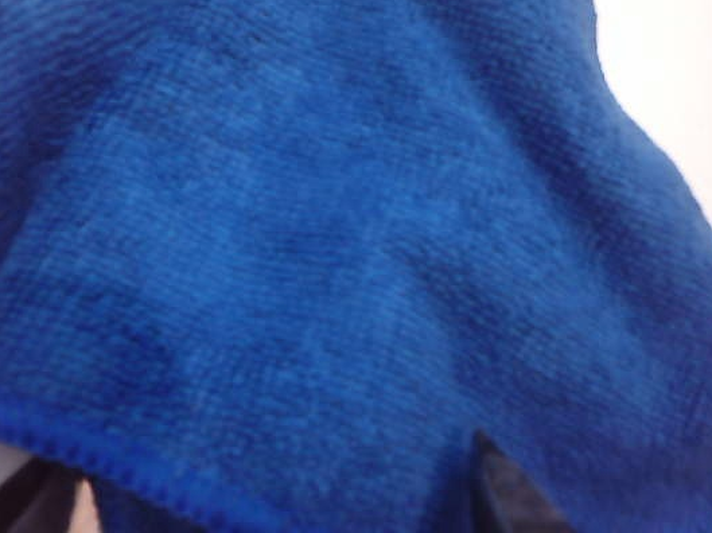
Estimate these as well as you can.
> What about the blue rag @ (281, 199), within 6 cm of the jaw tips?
Yes.
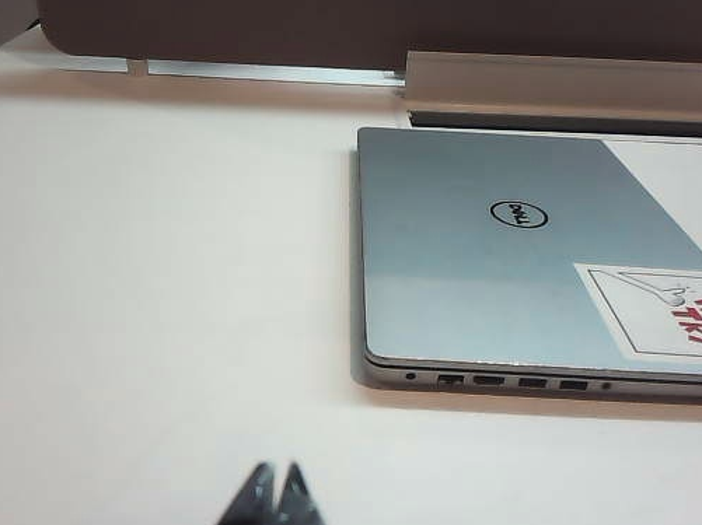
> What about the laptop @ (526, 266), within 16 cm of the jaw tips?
No.
